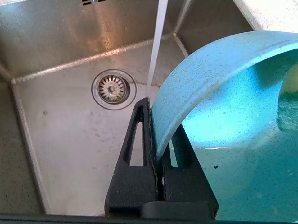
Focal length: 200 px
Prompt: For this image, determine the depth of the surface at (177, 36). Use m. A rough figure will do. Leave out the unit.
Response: 0.60

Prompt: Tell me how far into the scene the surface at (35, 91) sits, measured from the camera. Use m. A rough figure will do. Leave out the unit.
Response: 0.49

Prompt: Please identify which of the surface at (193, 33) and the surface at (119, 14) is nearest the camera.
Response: surface at (119, 14)

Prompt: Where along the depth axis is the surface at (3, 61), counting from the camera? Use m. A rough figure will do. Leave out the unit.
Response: 0.43

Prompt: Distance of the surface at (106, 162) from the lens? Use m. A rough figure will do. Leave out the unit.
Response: 0.46

